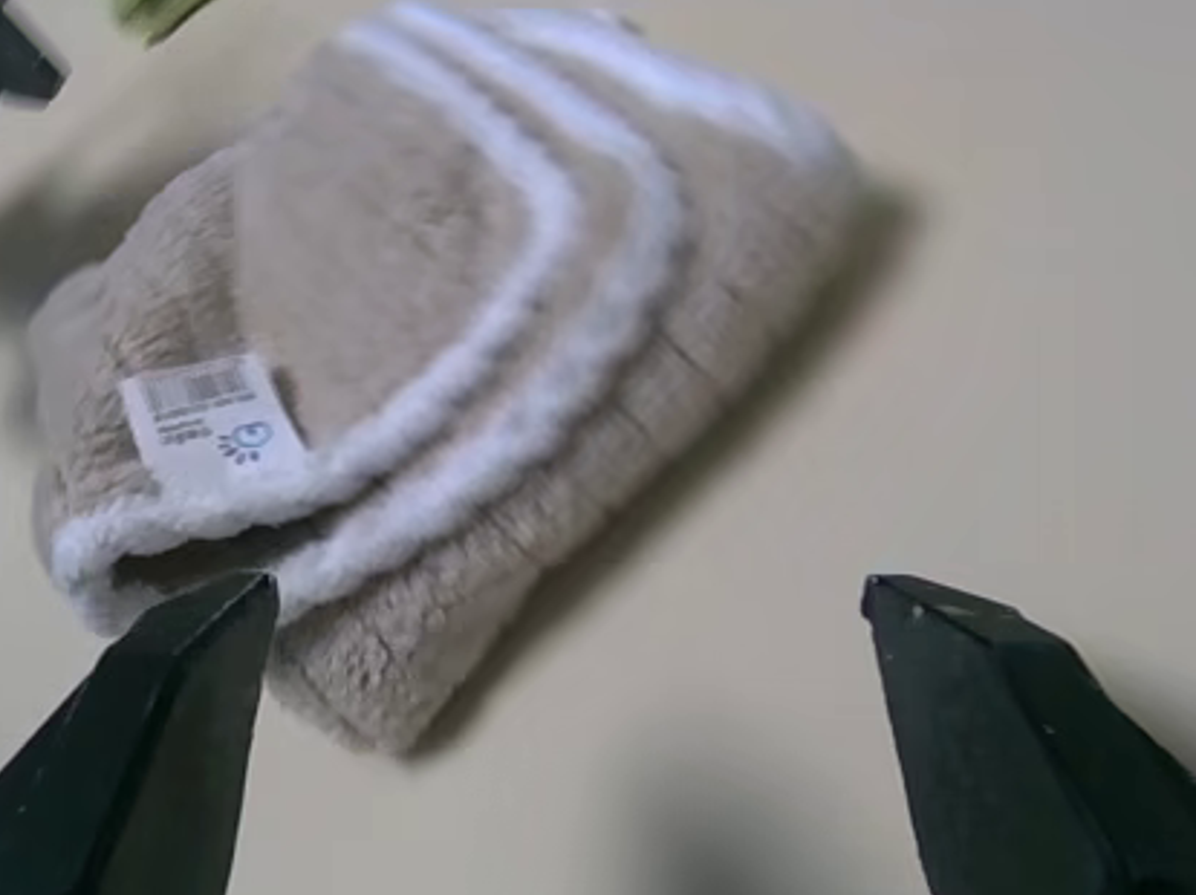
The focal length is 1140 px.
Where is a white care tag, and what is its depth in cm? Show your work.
Position in the image: (212, 428)
Opposite edges: (135, 446), (280, 403)
Apparent size = sqrt((280 - 135)^2 + (446 - 403)^2) = 151 px
Real size: about 2.7 cm
Depth = focal length * real size / apparent size = 1140 * 2.7 / 151 = 20.4 cm
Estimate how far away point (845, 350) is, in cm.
18.4
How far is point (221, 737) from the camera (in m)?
0.108
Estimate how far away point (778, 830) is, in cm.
14.9
